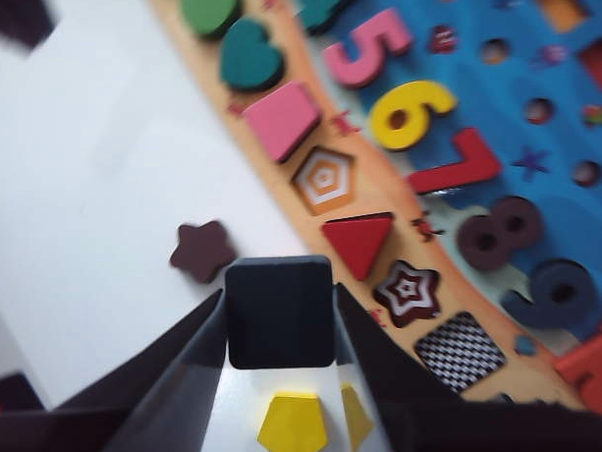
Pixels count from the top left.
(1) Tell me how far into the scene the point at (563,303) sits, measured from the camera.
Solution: 8.5 inches
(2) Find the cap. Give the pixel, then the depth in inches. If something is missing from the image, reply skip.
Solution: skip
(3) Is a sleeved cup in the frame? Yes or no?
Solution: no
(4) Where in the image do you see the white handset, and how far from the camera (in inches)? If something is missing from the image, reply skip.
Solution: skip
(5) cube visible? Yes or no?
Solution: yes
